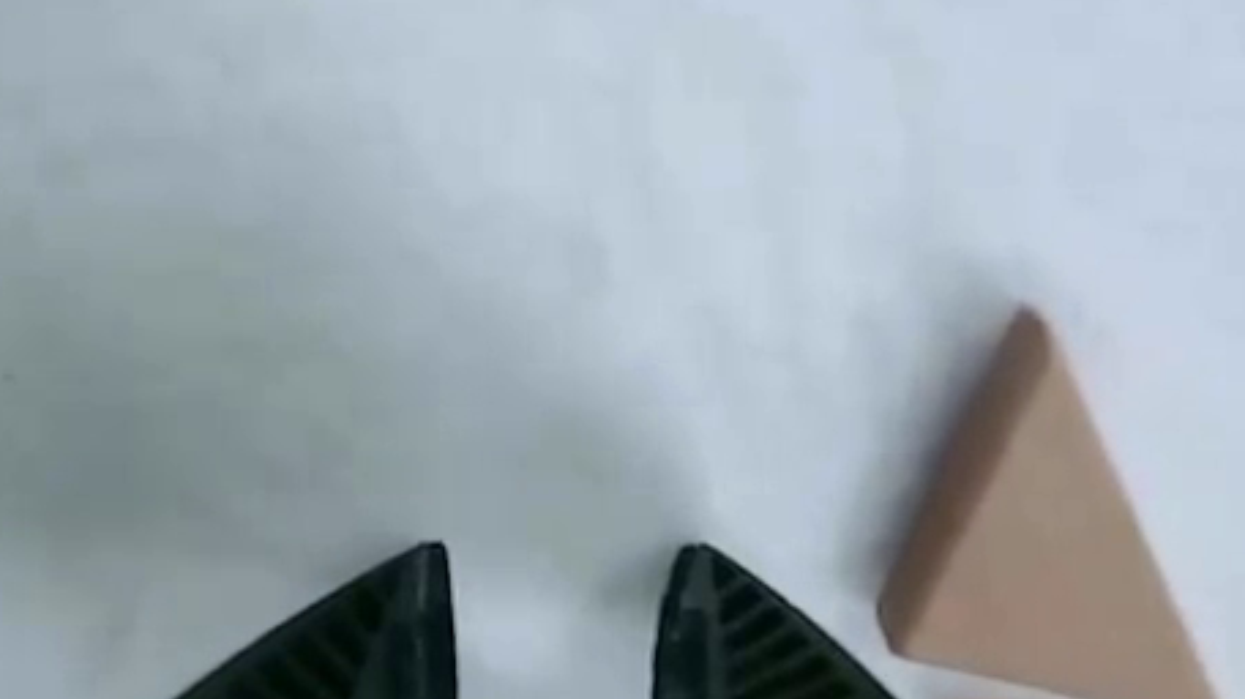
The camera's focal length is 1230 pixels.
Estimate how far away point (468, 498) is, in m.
0.12
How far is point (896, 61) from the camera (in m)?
0.10
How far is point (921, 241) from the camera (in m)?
0.10
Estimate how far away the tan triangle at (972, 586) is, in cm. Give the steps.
Actual span: about 2.5 cm
Edge pixels: (880, 628), (1134, 515)
Apparent span = sqrt((1134 - 880)^2 + (628 - 515)^2) = 278 px
Depth = focal length * actual span / apparent span = 1230 * 2.5 / 278 = 11.1 cm
